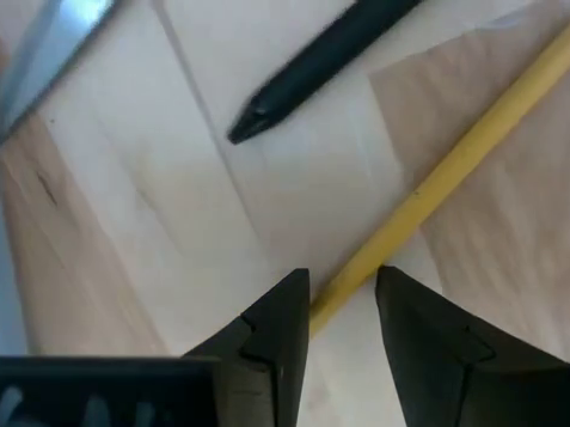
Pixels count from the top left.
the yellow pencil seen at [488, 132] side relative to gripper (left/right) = right
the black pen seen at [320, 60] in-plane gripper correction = left: 0.8cm, up: 5.9cm
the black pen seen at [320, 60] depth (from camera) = 9.0cm
